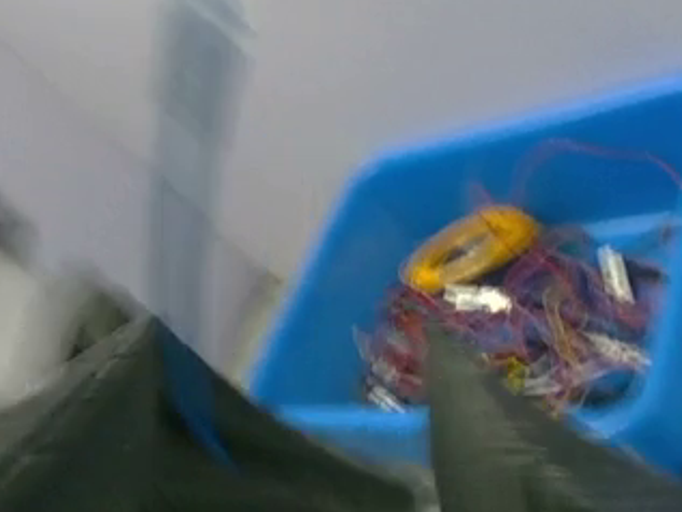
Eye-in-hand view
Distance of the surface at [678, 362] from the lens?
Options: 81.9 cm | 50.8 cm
50.8 cm
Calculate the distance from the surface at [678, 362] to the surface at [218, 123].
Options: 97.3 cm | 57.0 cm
57.0 cm
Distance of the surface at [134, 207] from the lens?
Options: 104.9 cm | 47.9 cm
104.9 cm
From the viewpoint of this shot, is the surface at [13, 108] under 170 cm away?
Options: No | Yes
Yes
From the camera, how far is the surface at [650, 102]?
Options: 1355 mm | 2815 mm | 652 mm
652 mm
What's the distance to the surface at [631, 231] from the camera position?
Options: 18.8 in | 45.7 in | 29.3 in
29.3 in
